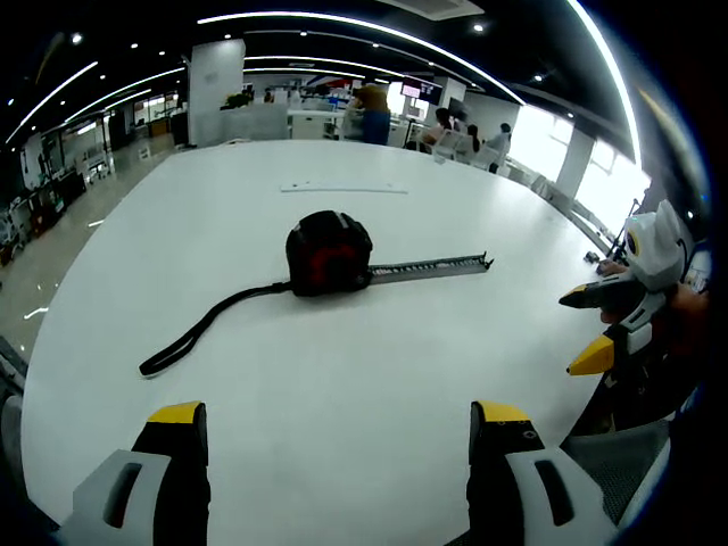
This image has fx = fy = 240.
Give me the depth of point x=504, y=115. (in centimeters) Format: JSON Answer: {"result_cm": 403.8}
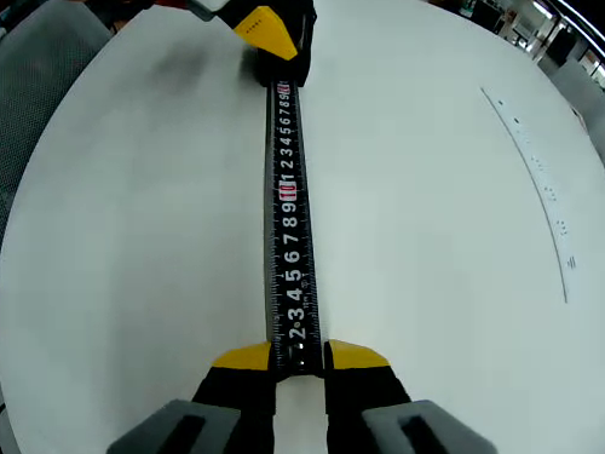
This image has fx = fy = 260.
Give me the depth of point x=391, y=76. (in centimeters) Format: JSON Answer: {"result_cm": 22.8}
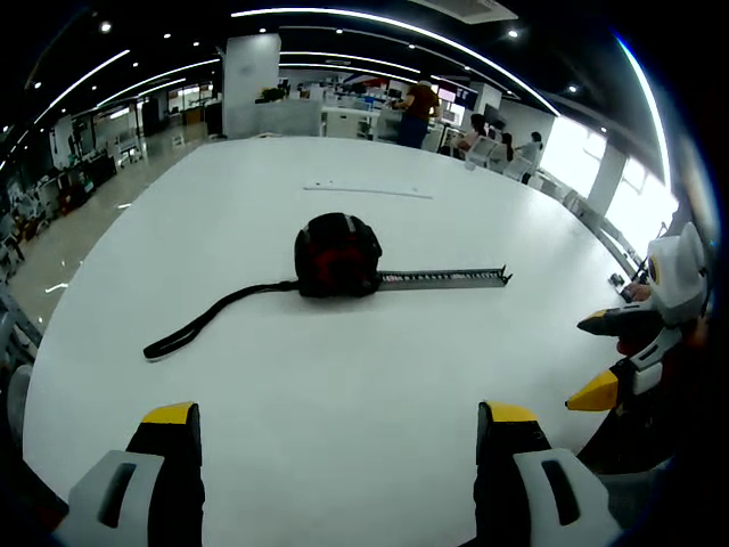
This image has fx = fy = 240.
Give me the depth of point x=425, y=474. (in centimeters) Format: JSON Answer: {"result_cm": 14.6}
